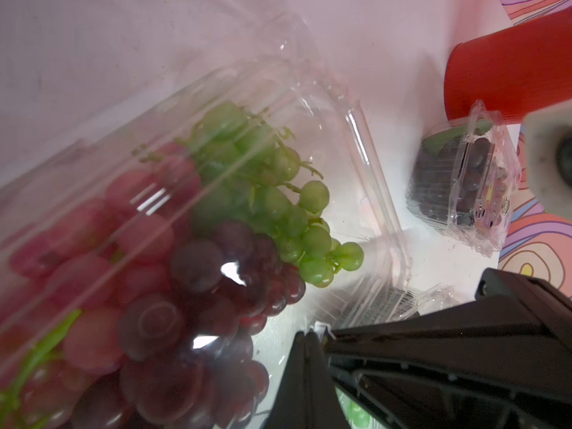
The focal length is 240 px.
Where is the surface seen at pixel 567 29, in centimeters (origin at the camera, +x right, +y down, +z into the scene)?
(26.9, -16.5, 20.5)

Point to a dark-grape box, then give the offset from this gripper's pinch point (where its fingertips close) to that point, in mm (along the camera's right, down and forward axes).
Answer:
[464, 178], offset (178, -84, 138)

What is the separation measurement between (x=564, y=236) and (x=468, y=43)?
1.781ft

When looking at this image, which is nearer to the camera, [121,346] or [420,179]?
[121,346]

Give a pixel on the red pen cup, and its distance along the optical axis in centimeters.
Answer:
(539,55), 22.1 centimeters

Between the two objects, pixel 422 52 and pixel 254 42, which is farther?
pixel 422 52

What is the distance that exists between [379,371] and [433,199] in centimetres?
20.6

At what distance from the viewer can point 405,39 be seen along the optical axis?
0.236 m

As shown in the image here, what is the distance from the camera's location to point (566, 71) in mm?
209

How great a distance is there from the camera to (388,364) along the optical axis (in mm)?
99

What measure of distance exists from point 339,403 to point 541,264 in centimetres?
78.8

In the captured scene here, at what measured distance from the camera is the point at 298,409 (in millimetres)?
62

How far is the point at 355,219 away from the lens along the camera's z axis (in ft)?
0.762

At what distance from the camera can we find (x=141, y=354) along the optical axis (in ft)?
0.269

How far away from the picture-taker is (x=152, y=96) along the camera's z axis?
0.124m

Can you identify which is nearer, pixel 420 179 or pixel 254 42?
pixel 254 42

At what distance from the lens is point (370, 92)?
0.712ft

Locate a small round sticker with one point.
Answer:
(321,330)

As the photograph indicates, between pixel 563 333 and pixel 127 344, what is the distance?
0.151m

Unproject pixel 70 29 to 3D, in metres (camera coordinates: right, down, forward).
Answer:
(-0.089, -0.072, 0.106)
